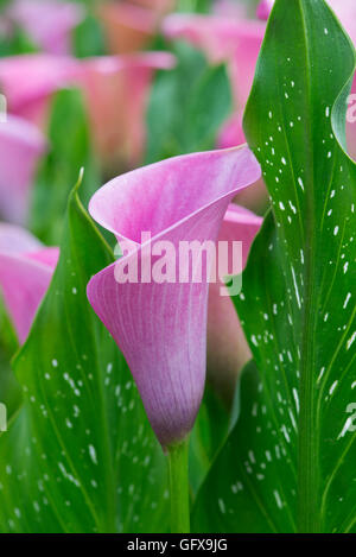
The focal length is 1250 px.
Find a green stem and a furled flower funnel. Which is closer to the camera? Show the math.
Green stem: pixel (179, 487), depth ≈ 45.9 cm
Furled flower funnel: pixel (164, 276), depth ≈ 41.1 cm
Comparison: 41.1 < 45.9
Answer: furled flower funnel
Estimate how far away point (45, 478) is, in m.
0.502
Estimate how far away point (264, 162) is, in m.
0.434
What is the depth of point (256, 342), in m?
0.474
